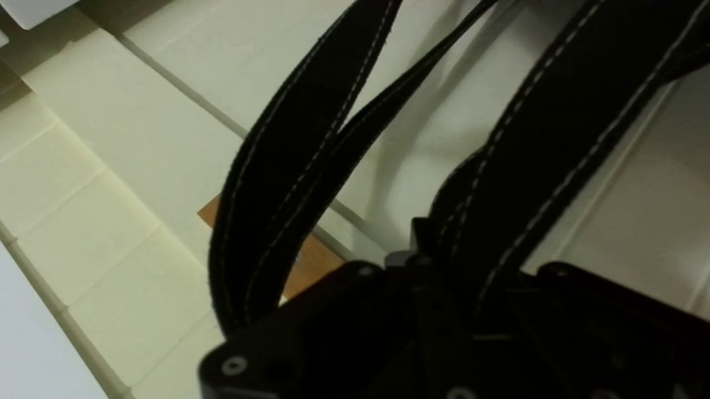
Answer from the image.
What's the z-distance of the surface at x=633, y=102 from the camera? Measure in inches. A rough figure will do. It's roughly 4 inches from the lens.
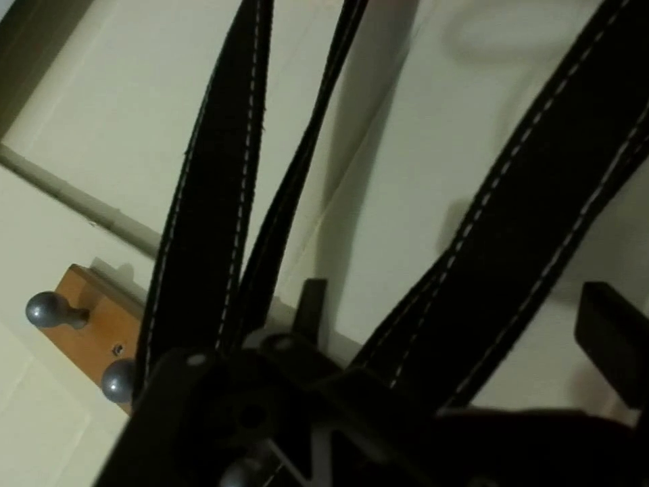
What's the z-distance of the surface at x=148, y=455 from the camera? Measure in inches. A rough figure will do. It's roughly 3 inches from the lens.
